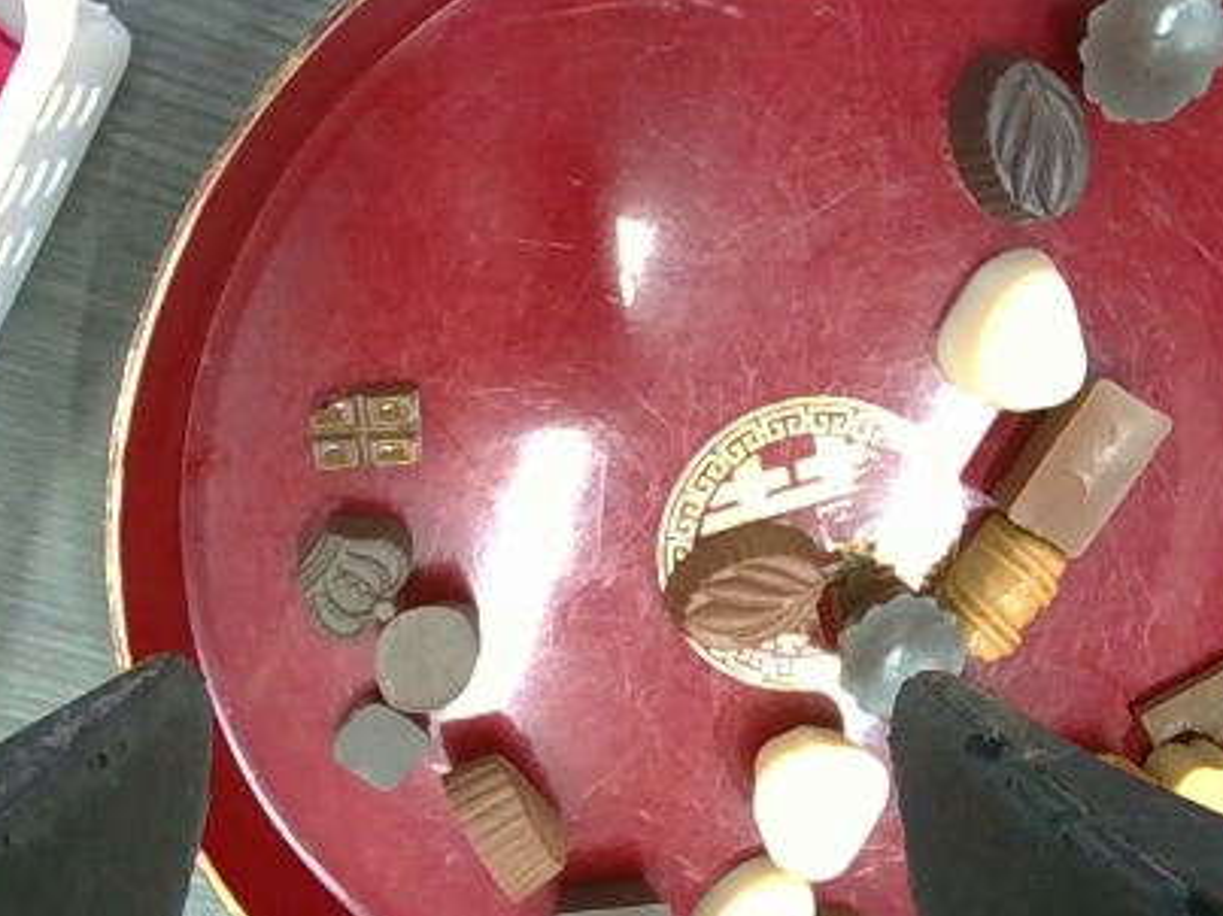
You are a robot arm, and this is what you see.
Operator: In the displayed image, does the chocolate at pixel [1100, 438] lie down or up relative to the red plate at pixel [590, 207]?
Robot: Down.
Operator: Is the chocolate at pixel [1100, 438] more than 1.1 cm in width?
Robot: Yes.
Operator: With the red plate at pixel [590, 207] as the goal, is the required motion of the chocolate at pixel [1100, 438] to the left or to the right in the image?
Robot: Left.
